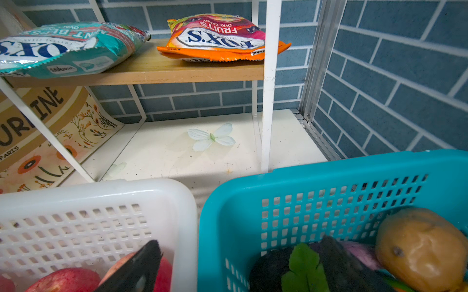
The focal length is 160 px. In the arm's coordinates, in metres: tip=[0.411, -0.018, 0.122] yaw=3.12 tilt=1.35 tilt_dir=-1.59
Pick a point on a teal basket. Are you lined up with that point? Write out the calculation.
Teal basket: pixel (329, 172)
Spot straight below the gripper: (237, 270)
Error right in the picture: about 0.081 m
Error up in the picture: about 0.058 m
Picture right, in the arm's axes = (cos(yaw), sin(yaw)) = (cos(3.12), sin(3.12)) = (-1.000, 0.022)
Picture up, in the arm's axes = (-sin(yaw), cos(yaw)) = (-0.022, -1.000)
Move = error right * picture right + error up * picture up = 0.081 * (-1.000, 0.022) + 0.058 * (-0.022, -1.000) = (-0.082, -0.056) m
Goal = tip + move = (0.411, -0.018) + (-0.082, -0.056) = (0.329, -0.074) m
Distance to move = sqrt((-0.082)^2 + (-0.056)^2) = 0.099 m
Lined up (within 0.02 m)? 0.099 >= 0.02, so no
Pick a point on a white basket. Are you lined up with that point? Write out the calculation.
White basket: pixel (101, 192)
Spot straight below the gripper: (237, 270)
Error right in the picture: about -0.110 m
Error up in the picture: about 0.046 m
Picture right, in the arm's axes = (cos(yaw), sin(yaw)) = (cos(3.12), sin(3.12)) = (-1.000, 0.022)
Picture up, in the arm's axes = (-sin(yaw), cos(yaw)) = (-0.022, -1.000)
Move = error right * picture right + error up * picture up = -0.110 * (-1.000, 0.022) + 0.046 * (-0.022, -1.000) = (0.109, -0.048) m
Goal = tip + move = (0.411, -0.018) + (0.109, -0.048) = (0.520, -0.066) m
Distance to move = sqrt(0.109^2 + (-0.048)^2) = 0.119 m
Lined up (within 0.02 m)? 0.119 >= 0.02, so no
